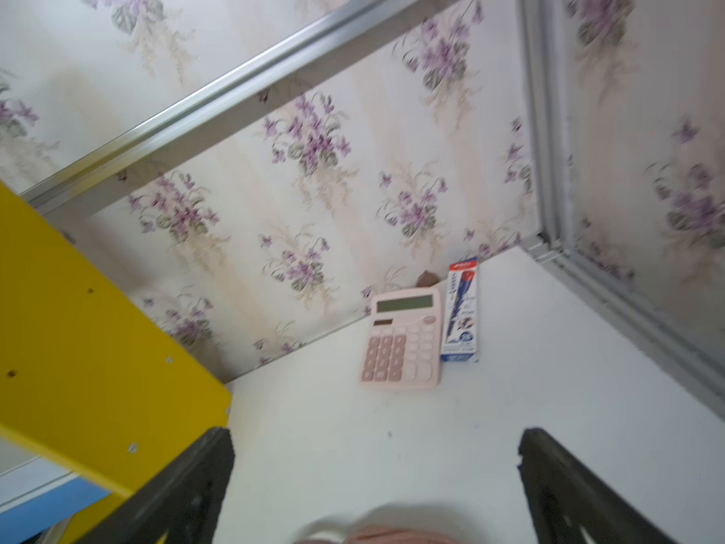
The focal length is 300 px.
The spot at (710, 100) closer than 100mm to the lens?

No

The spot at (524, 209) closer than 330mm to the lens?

No

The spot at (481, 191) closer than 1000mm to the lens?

Yes

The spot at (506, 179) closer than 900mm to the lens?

Yes

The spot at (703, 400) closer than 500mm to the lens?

Yes

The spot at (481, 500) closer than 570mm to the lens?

Yes

